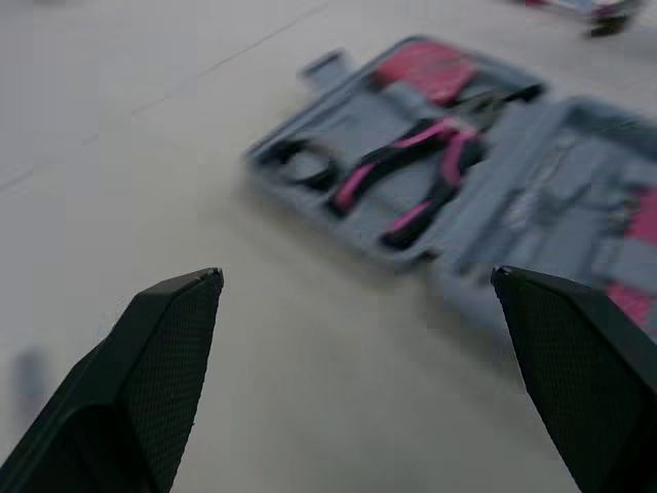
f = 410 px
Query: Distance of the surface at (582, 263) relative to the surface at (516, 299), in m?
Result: About 0.140 metres, straight-line.
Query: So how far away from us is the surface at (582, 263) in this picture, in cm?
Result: It's about 20.3 centimetres away.
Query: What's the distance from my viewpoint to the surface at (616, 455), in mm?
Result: Somewhere near 61 millimetres.
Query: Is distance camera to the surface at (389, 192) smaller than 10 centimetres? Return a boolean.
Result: false
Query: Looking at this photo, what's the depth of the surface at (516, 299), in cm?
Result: I'd say 9.2 centimetres.
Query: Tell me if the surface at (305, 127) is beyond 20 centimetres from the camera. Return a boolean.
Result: true
